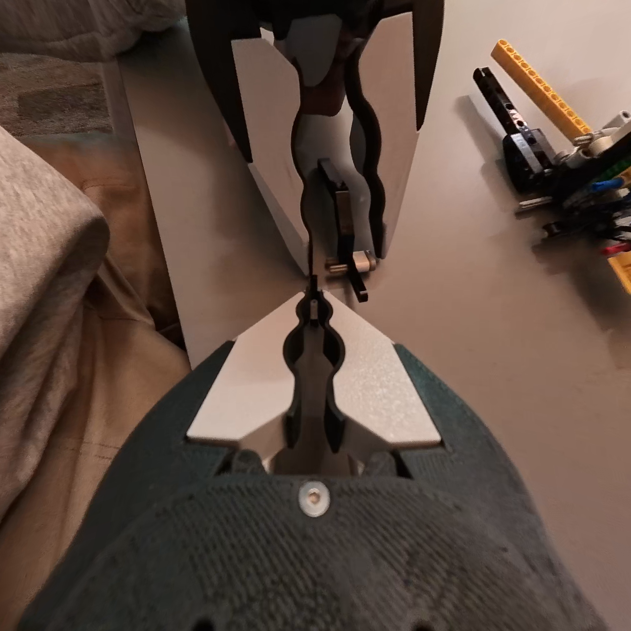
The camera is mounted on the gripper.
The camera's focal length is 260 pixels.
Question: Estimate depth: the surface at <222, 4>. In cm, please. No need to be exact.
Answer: 10 centimetres

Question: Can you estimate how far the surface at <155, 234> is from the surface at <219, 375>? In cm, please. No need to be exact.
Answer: 21 centimetres

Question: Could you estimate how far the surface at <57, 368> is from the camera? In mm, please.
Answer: 153 millimetres

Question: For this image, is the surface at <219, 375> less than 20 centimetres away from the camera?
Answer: yes

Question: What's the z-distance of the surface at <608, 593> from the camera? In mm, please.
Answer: 125 millimetres

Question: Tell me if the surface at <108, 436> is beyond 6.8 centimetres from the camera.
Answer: yes

